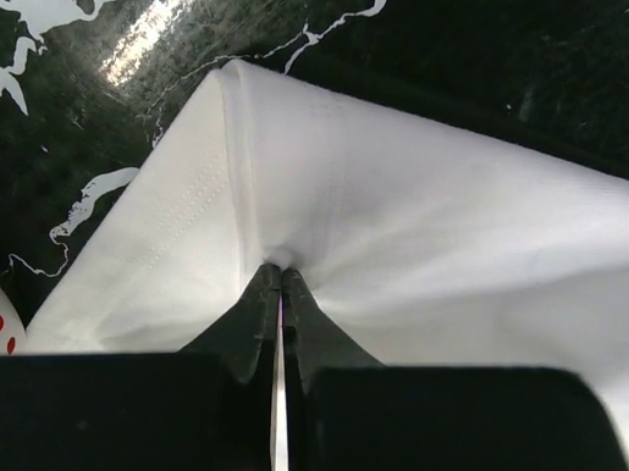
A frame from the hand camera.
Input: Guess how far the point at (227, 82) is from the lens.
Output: 4.6 inches or so.
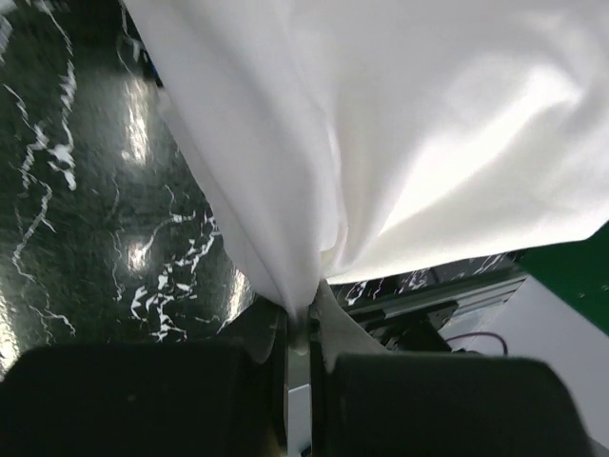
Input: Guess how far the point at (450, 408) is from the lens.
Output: 1.3 inches or so.
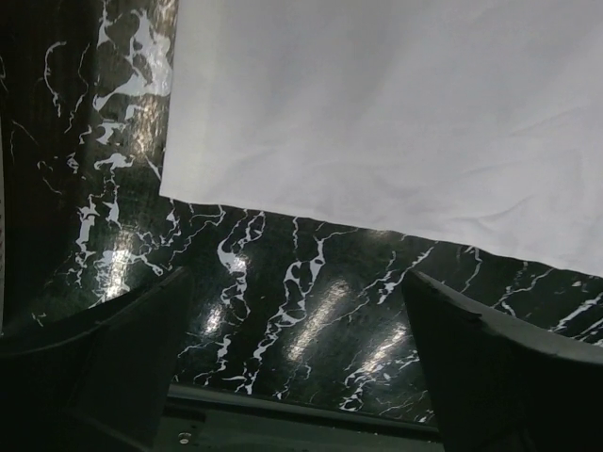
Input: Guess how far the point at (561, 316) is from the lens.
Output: 13.3 inches or so.
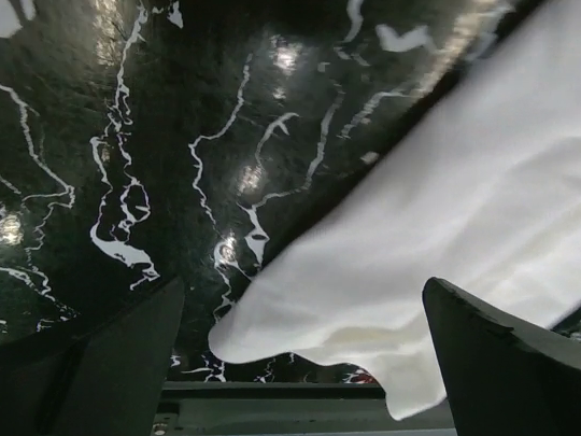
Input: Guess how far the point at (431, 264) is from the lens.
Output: 7.6 inches or so.
